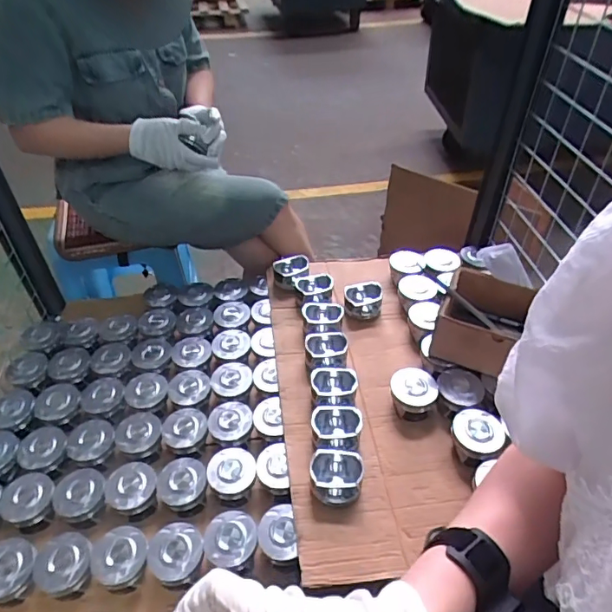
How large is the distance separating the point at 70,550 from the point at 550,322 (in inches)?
26.85

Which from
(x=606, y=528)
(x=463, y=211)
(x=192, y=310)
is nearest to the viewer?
(x=606, y=528)

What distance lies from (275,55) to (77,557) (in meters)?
1.583

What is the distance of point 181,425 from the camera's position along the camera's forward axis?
809 millimetres

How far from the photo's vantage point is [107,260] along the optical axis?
3.643 ft

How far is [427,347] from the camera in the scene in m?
0.850

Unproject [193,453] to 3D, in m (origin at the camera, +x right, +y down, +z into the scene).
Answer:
(-0.183, 0.241, 0.803)

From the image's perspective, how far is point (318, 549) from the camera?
656mm

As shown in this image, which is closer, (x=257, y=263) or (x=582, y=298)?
(x=582, y=298)

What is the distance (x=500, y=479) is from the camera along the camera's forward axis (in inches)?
14.85

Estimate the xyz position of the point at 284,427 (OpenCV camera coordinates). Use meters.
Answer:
(-0.034, 0.196, 0.791)

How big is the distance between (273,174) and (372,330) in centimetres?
124.6

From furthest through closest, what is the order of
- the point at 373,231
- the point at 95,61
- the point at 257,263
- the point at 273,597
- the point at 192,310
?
the point at 373,231, the point at 257,263, the point at 192,310, the point at 95,61, the point at 273,597

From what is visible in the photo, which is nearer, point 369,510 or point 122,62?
point 369,510

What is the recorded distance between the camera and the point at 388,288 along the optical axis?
1034 millimetres

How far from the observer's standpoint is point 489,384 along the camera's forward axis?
2.627 ft

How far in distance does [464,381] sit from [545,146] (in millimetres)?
427

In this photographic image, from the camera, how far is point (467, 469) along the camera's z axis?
2.432 ft

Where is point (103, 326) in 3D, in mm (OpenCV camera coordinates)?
(-396, 40, 961)

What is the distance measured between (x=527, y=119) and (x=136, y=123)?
2.185 ft

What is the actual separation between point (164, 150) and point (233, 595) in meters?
0.728

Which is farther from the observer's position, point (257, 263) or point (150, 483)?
point (257, 263)

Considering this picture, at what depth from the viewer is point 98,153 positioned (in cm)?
87.2
